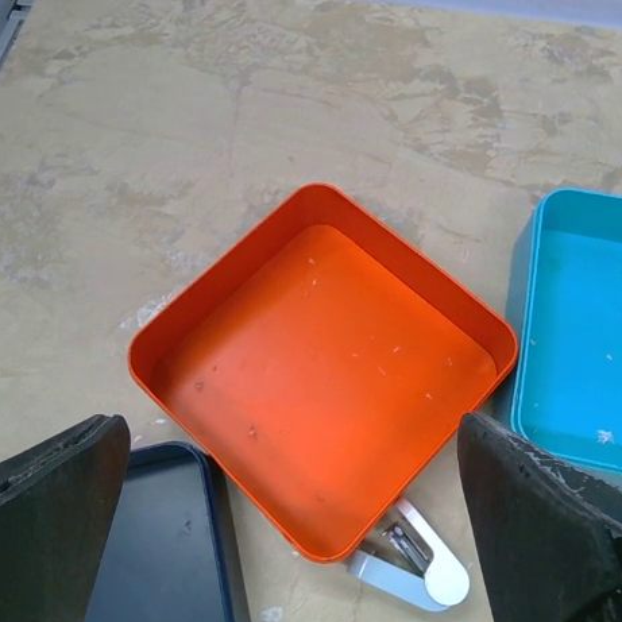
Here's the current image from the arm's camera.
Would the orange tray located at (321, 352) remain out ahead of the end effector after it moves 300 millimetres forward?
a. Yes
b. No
b
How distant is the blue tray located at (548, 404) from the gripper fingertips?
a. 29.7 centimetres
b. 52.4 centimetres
a
